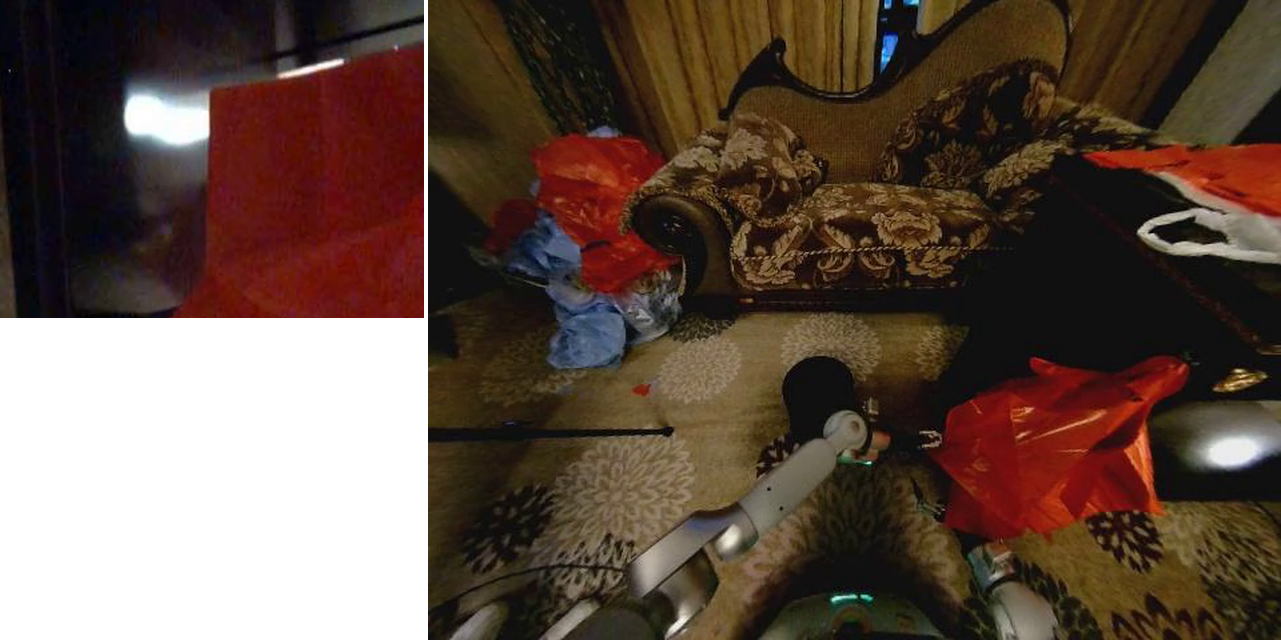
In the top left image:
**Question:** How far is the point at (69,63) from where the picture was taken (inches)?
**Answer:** 16.2 inches

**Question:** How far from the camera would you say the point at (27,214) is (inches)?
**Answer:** 15.5 inches

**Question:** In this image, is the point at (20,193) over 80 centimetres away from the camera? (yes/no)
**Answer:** no

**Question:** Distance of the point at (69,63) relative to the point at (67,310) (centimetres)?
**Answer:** 18.4 centimetres

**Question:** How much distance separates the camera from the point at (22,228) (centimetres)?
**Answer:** 39.5 centimetres

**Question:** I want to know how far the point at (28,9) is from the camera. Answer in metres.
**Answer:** 0.401 metres

